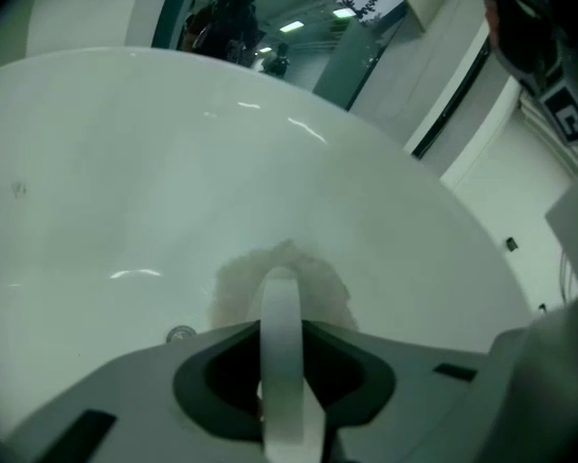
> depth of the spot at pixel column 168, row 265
About 10.4 inches
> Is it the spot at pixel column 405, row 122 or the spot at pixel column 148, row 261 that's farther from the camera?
The spot at pixel column 405, row 122
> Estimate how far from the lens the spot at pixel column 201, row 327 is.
About 9.7 inches
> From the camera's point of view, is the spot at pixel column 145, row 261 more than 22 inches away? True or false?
False
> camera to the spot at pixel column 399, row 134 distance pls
About 20.5 inches
